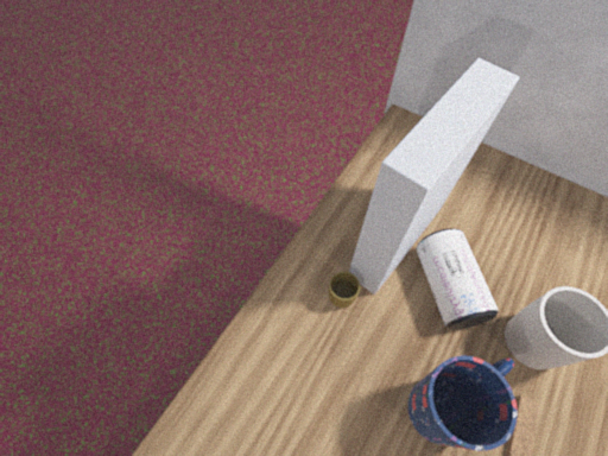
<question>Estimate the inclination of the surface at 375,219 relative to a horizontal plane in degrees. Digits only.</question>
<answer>90</answer>
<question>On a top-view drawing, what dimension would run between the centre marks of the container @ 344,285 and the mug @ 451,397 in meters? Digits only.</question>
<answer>0.18</answer>
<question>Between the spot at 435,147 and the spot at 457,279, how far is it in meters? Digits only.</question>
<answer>0.21</answer>
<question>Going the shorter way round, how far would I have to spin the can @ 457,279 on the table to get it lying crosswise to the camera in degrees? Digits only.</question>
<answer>79</answer>
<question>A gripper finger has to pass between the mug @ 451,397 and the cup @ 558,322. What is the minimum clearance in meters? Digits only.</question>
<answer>0.04</answer>
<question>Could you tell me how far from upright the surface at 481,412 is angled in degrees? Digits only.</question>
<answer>3</answer>
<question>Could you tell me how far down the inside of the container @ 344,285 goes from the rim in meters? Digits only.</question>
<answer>0.04</answer>
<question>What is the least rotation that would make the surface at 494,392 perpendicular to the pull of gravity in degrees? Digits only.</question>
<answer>87</answer>
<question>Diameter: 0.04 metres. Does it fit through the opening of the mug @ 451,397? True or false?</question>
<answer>True.</answer>
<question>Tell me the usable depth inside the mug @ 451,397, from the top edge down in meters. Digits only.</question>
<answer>0.10</answer>
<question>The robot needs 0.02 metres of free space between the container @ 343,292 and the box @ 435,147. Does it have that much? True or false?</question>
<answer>False.</answer>
